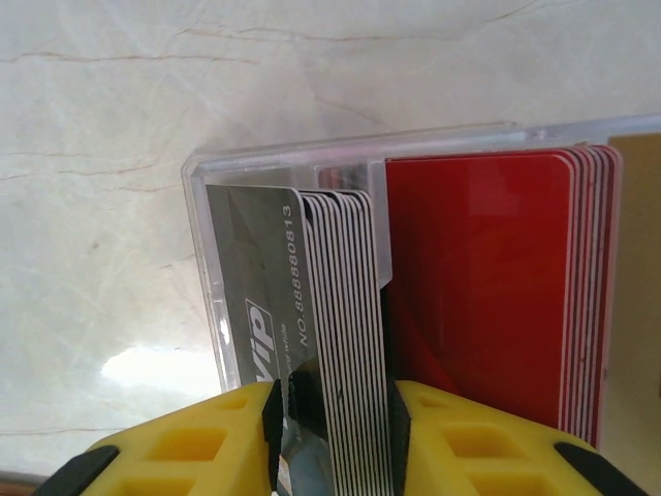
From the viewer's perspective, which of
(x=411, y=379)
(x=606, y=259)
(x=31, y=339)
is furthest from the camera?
(x=31, y=339)

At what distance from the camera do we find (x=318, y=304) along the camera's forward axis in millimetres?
70

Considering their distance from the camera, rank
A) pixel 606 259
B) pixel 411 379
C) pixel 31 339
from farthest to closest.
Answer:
1. pixel 31 339
2. pixel 411 379
3. pixel 606 259

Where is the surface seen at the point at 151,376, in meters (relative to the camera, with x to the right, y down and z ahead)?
(-0.059, 0.043, 0.136)

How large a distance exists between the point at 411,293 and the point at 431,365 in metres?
0.015

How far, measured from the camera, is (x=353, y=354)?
7.3cm

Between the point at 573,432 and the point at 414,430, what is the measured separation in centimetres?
2.9

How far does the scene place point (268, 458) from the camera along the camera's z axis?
0.269 ft

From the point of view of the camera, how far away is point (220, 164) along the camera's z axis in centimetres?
11.9

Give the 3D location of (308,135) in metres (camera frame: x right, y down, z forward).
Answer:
(-0.005, -0.033, 0.116)

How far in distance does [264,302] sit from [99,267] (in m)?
0.068

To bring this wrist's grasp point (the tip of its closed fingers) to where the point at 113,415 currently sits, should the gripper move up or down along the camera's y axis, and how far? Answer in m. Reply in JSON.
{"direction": "down", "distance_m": 0.023}

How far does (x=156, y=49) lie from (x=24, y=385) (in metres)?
0.119

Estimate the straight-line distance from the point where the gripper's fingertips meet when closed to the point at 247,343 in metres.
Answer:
0.029

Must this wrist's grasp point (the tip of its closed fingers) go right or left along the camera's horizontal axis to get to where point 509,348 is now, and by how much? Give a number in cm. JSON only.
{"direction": "right", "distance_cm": 3.0}

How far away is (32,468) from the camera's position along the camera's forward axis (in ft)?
0.477

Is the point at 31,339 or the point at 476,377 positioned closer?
the point at 476,377

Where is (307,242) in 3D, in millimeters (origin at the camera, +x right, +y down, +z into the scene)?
(-3, -1, 67)

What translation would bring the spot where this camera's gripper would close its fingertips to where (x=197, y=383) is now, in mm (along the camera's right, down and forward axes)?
(-45, 10, 43)

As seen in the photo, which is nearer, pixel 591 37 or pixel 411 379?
pixel 411 379

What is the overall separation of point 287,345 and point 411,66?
0.082m

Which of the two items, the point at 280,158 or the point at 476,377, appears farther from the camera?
the point at 280,158

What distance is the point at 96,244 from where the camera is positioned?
0.125 m

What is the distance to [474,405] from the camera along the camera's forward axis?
0.249ft

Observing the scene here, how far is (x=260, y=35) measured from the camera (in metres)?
0.110

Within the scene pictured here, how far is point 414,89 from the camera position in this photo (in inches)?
4.44
